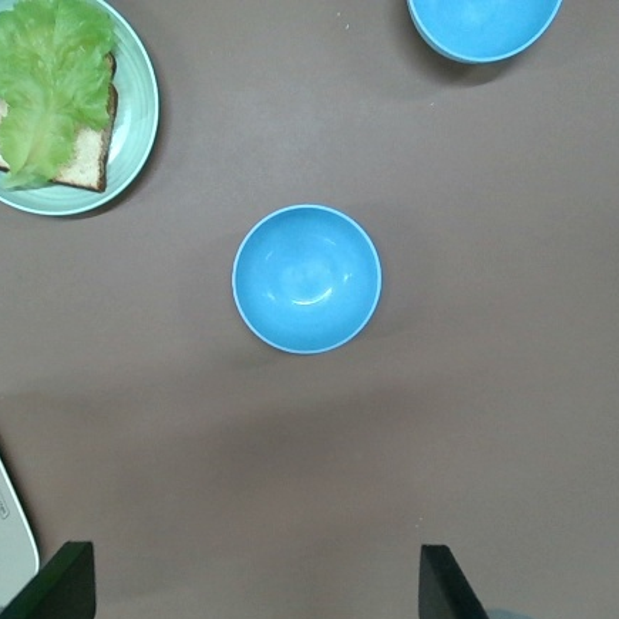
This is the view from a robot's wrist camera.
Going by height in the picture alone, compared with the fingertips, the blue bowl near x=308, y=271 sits higher.
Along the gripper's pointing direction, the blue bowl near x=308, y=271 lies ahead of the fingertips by 38.6 cm.
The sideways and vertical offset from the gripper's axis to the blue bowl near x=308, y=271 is 2.3 cm to the right and 10.4 cm up.
